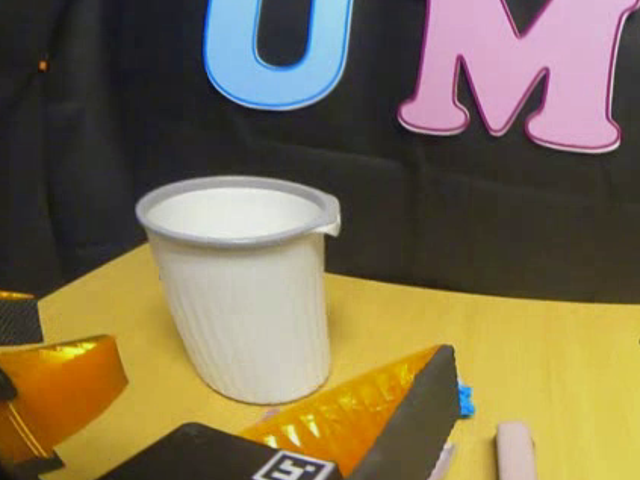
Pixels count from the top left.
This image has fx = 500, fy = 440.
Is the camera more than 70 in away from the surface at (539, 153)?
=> Nope.
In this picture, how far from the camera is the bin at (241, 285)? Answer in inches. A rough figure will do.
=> 19 in.
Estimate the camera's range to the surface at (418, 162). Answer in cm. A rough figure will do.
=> 78 cm.
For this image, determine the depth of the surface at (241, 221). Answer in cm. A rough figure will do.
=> 65 cm.
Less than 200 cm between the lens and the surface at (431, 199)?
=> Yep.
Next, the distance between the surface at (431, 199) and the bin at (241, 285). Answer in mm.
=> 427 mm.
